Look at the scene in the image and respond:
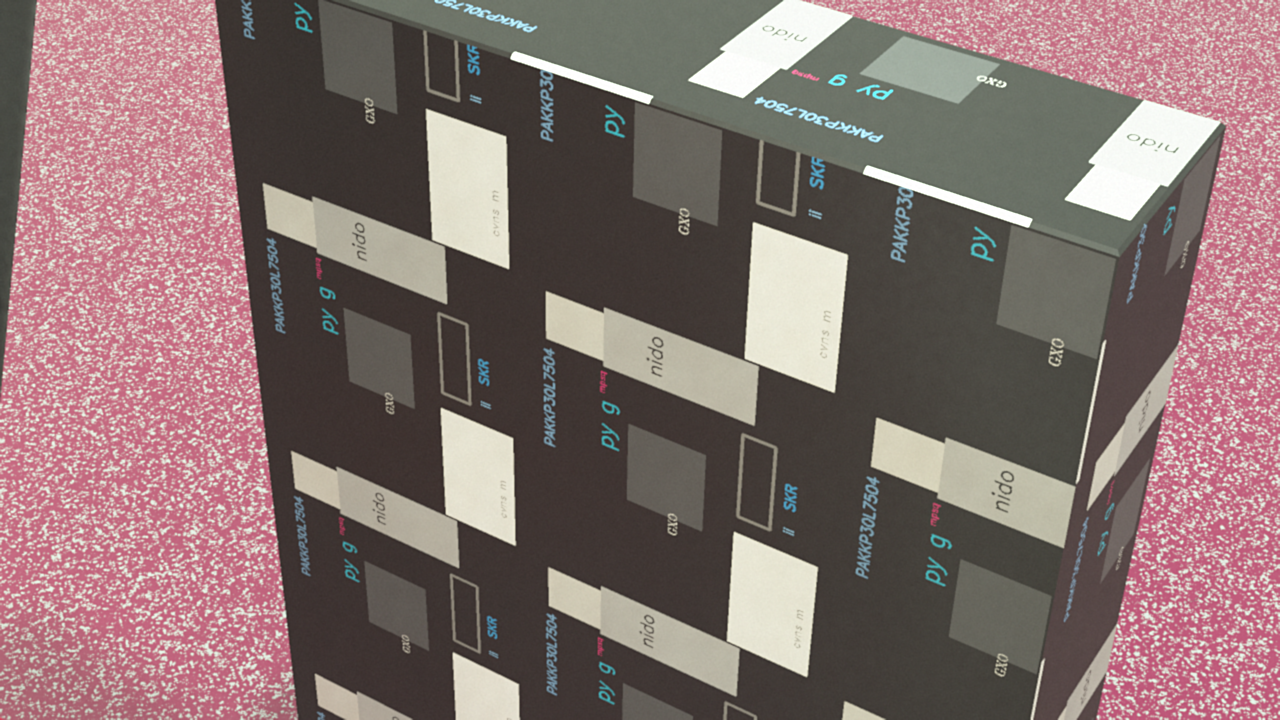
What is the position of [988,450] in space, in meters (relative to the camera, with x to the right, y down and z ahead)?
(0.066, 0.017, 0.379)

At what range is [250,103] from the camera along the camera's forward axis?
17.51 inches

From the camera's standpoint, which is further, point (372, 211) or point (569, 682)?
point (569, 682)

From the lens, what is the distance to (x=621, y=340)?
1.372 feet

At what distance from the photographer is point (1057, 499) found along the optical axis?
1.233 feet

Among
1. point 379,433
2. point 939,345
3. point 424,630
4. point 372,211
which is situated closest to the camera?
point 939,345

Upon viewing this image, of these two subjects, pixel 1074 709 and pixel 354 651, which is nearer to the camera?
pixel 1074 709

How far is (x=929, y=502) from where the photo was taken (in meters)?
0.394

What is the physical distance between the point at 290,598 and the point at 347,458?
0.064 m

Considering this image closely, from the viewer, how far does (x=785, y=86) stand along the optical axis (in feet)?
1.269

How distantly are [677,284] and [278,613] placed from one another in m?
0.309

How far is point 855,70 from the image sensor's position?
393mm

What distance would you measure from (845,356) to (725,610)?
82 mm

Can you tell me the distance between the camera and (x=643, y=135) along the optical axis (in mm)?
387

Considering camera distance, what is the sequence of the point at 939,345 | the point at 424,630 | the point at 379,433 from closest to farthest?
the point at 939,345
the point at 379,433
the point at 424,630

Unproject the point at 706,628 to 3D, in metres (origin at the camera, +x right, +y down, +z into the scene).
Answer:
(0.015, 0.060, 0.449)

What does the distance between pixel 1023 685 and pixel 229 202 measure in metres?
0.549

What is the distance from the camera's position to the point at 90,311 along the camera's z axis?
803 mm

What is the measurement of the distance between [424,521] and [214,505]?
243mm

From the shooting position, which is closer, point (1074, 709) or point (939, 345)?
point (939, 345)

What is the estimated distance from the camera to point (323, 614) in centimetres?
53.1

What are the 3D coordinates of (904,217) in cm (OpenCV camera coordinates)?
(4.8, -2.6, 36.2)

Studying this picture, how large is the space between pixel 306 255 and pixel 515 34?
0.289 feet
